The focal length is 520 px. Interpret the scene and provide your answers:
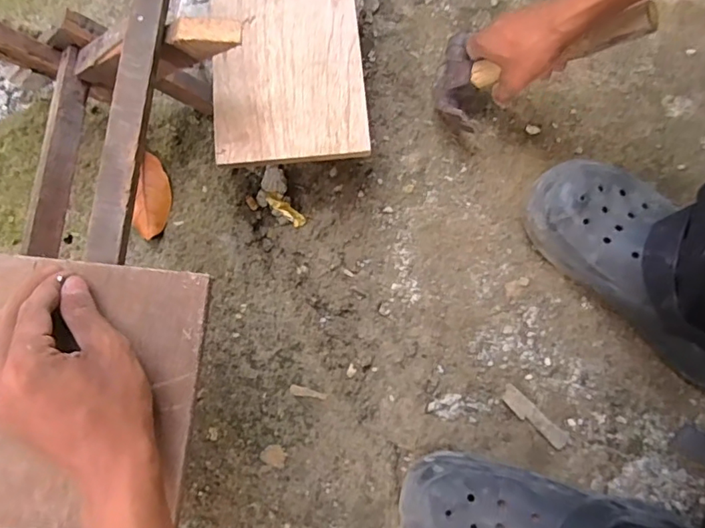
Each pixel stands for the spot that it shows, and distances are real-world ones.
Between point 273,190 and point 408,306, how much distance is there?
0.198m

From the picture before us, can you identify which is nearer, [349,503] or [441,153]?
[349,503]

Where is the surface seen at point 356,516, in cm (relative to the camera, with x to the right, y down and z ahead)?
(0.2, 24.7, 53.9)

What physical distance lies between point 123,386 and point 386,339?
12.41 inches

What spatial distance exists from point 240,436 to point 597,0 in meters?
0.507

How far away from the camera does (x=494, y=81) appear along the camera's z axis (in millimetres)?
548

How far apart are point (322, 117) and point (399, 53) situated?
0.185m

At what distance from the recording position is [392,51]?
61.8 cm

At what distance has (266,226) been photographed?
1.949 feet

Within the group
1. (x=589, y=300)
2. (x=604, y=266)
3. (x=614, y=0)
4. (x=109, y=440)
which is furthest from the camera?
(x=589, y=300)

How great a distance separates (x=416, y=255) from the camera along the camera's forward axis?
1.909 feet

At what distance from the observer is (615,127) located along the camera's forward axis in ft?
2.027

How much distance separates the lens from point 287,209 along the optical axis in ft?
1.914

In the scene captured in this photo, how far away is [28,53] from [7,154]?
0.514ft

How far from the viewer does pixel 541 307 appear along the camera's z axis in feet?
1.910

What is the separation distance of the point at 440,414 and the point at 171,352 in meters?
0.322

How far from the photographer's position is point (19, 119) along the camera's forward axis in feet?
1.891

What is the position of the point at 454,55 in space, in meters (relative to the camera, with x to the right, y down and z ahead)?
(0.114, -0.236, 0.582)

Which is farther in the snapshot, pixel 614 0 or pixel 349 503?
pixel 349 503

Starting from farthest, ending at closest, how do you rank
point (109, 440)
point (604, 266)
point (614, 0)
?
point (604, 266) > point (614, 0) > point (109, 440)

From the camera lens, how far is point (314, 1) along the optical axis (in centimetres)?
52.1

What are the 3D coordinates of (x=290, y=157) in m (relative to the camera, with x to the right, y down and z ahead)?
(-0.060, -0.102, 0.492)

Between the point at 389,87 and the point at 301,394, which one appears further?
the point at 389,87
